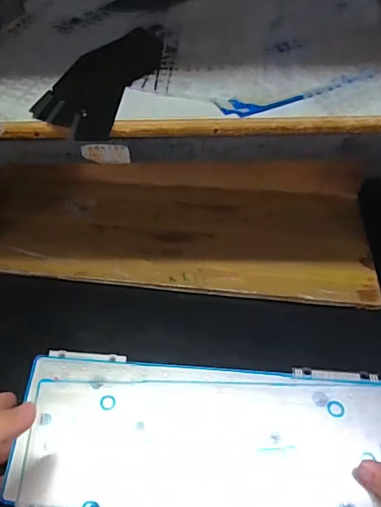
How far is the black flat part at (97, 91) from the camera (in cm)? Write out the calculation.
Opposite edges: (156, 31), (63, 127)
Actual size ~ 10.2 cm
Size in the image = sqrt((156 - 63)**2 + (127 - 31)**2) = 134 px
Focal length ~ 450 px
Depth = focal length * actual size / size in the image = 450 * 10.2 / 134 = 34.3 cm
